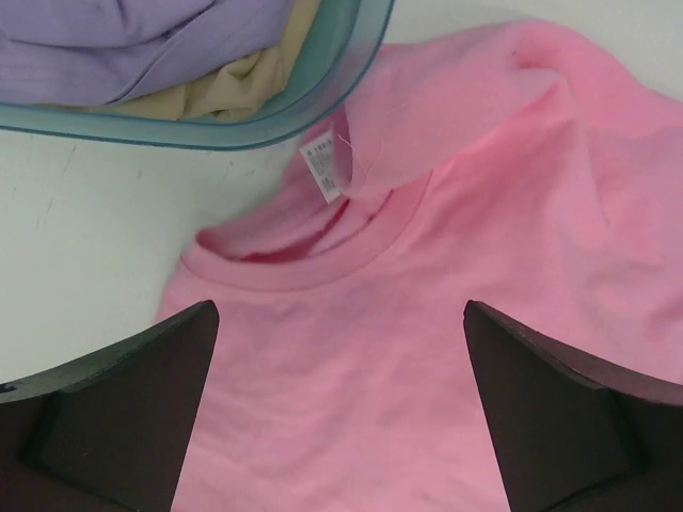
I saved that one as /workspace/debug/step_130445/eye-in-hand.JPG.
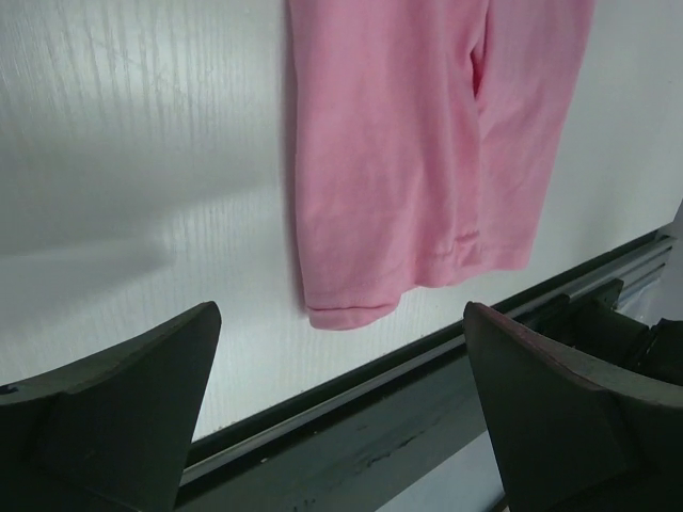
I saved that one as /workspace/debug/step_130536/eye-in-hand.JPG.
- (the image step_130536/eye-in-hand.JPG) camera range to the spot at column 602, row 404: 7 centimetres
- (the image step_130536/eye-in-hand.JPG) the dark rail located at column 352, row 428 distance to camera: 28 centimetres
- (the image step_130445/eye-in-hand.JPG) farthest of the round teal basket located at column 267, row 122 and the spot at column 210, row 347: the round teal basket located at column 267, row 122
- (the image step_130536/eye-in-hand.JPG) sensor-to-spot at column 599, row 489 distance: 7 centimetres
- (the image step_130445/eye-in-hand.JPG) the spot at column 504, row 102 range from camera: 23 centimetres
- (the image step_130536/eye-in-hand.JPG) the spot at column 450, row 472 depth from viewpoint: 42 centimetres
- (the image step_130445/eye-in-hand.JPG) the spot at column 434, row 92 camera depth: 23 centimetres
